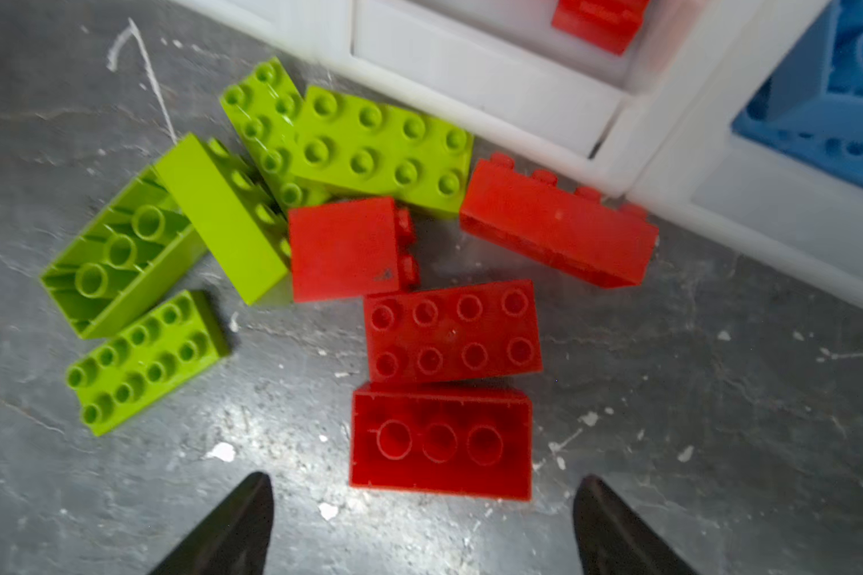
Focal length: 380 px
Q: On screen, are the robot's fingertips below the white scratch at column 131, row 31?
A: Yes.
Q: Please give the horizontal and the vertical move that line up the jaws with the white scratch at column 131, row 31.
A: Move 14.1 cm left and 10.1 cm up to align with the white scratch at column 131, row 31.
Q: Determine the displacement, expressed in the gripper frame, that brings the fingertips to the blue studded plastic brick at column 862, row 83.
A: 12.1 cm right, 8.3 cm up and 5.3 cm forward to get there.
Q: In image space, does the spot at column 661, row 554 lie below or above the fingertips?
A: The spot at column 661, row 554 appears below the fingertips in the picture.
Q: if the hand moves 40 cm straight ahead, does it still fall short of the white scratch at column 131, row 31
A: No
